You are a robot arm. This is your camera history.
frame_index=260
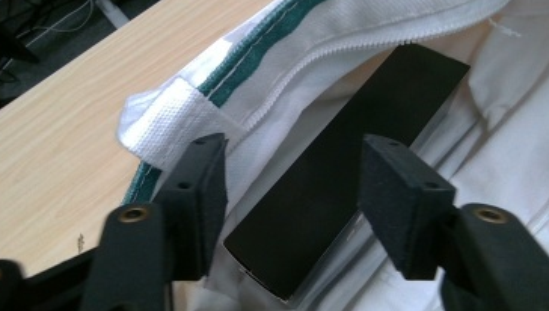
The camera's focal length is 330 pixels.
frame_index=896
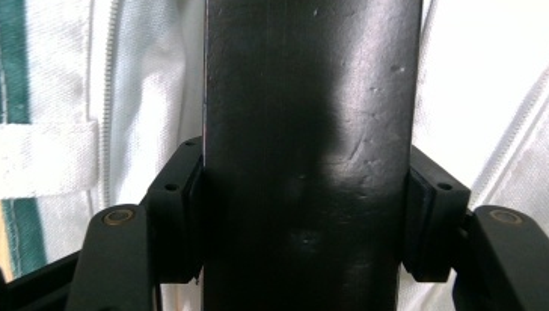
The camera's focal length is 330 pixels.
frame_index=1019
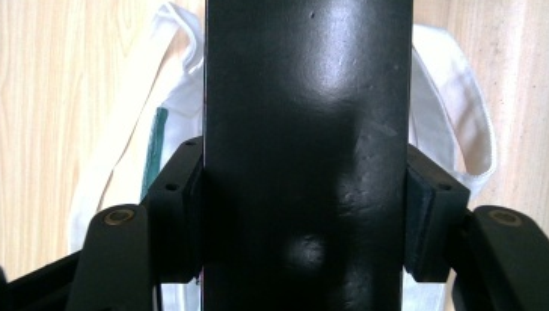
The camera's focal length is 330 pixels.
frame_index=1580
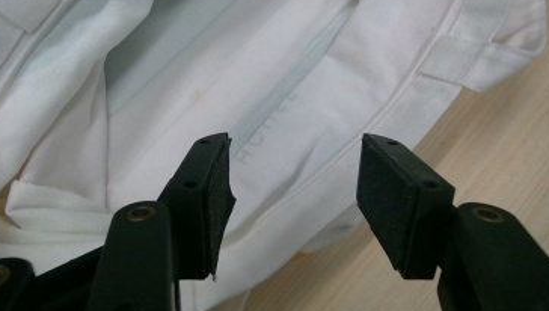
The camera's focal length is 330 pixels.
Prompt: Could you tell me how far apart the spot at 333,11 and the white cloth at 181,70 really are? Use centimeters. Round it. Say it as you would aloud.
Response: Eleven centimetres

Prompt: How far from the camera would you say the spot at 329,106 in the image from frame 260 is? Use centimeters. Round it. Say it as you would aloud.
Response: Twenty-eight centimetres

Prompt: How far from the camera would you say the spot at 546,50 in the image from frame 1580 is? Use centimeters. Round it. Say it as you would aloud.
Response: Twenty-one centimetres

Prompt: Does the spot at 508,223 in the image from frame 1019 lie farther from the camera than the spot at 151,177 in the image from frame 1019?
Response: No

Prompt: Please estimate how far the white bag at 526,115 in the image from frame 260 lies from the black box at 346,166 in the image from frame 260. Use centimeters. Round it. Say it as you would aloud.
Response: Thirteen centimetres

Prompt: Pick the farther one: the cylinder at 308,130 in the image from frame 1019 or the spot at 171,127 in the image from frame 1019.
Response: The spot at 171,127 in the image from frame 1019

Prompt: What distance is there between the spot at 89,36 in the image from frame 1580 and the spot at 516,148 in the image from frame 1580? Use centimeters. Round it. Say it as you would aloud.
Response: Twenty-five centimetres

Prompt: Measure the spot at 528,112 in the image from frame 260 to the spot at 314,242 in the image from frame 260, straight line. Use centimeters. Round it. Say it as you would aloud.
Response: Sixteen centimetres

